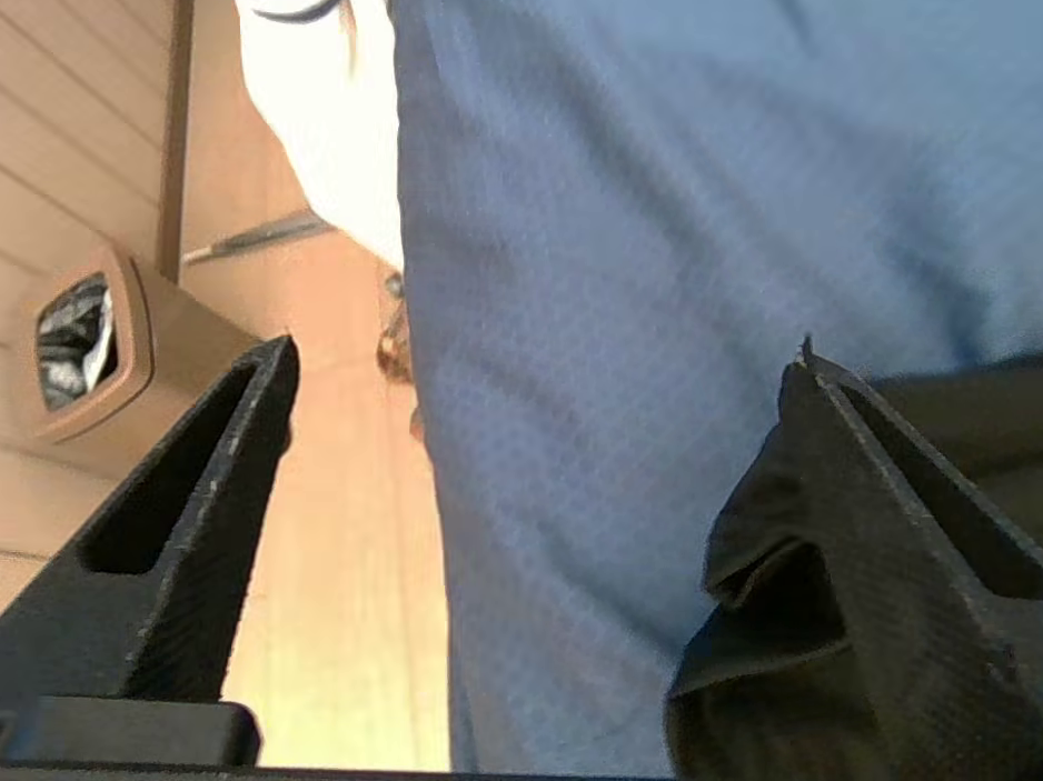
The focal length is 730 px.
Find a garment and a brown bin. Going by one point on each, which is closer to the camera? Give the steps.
Garment: pixel (729, 168), depth ~ 28.0 cm
Brown bin: pixel (176, 343), depth ~ 94.3 cm
Comparison: 28.0 < 94.3
Closer to the camera: garment
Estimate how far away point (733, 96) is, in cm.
28.8
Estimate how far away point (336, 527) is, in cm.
104.1
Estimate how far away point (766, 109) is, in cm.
28.3
